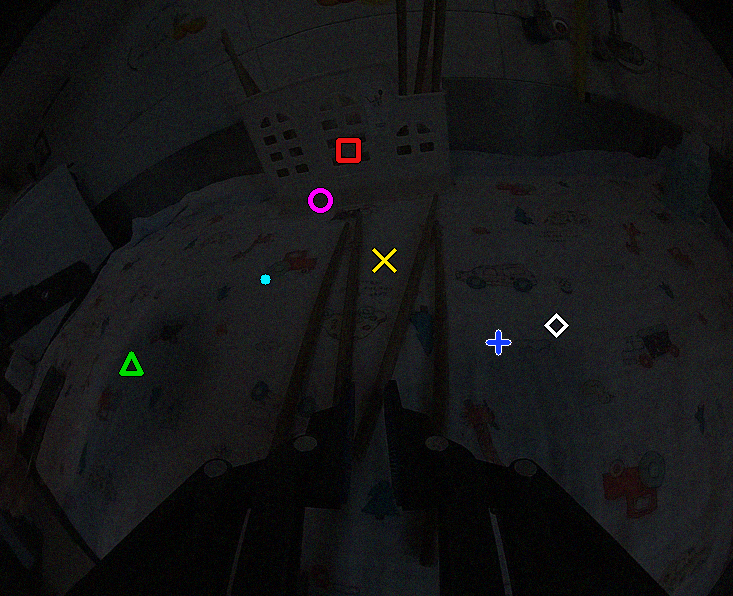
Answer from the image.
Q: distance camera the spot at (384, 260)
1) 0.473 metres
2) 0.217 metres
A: 2) 0.217 metres
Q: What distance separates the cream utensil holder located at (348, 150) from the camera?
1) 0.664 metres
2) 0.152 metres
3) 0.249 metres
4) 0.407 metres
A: 3) 0.249 metres
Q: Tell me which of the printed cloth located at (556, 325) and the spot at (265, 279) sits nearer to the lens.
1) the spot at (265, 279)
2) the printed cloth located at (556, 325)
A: 2) the printed cloth located at (556, 325)
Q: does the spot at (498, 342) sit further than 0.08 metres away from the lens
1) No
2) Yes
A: 2) Yes
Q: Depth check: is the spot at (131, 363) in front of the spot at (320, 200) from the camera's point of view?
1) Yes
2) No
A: 1) Yes
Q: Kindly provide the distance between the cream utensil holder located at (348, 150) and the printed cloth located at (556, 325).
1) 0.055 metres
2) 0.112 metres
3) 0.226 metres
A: 3) 0.226 metres
